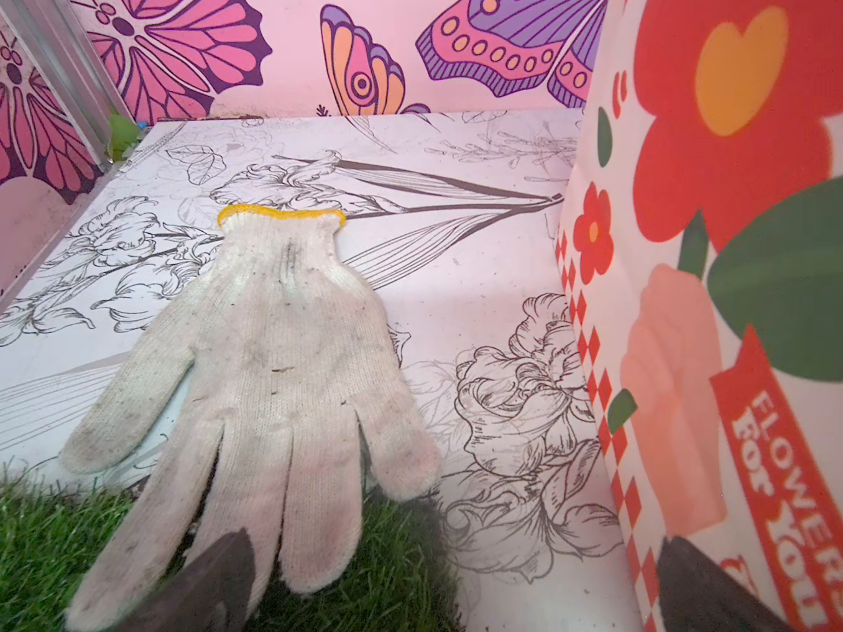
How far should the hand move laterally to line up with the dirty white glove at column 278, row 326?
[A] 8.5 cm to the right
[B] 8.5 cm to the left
B
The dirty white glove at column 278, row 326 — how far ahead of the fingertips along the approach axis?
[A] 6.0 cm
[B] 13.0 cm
B
